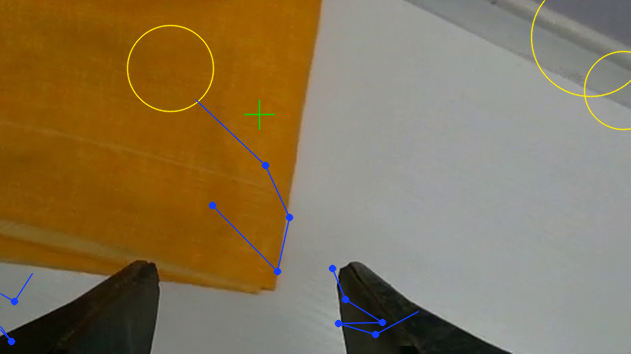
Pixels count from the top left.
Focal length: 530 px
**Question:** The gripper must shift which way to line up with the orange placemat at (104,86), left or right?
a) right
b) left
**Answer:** b) left

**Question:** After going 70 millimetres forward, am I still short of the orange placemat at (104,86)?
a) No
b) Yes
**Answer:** b) Yes

